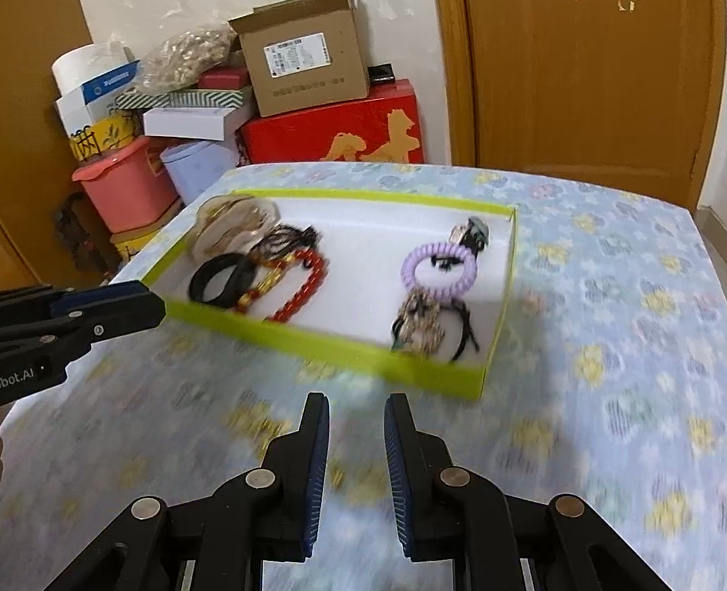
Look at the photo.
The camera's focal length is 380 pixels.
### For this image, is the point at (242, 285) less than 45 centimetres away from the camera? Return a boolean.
True

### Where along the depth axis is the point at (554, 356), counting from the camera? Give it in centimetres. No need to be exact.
Estimated at 21 centimetres.

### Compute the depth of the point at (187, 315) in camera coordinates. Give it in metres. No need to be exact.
It's about 0.27 metres away.

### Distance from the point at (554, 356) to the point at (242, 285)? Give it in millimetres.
About 231 millimetres.

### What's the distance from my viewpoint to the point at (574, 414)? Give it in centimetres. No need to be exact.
18 centimetres from the camera.

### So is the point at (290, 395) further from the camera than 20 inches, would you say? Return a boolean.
False

